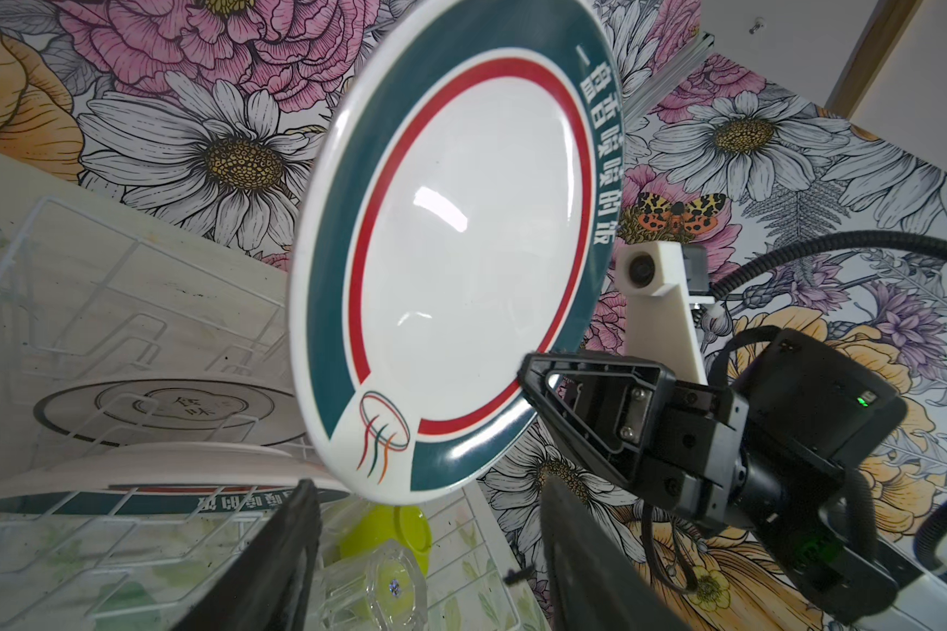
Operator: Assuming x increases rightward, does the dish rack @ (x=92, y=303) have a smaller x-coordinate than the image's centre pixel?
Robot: yes
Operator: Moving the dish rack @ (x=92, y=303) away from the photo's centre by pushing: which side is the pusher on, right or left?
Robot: right
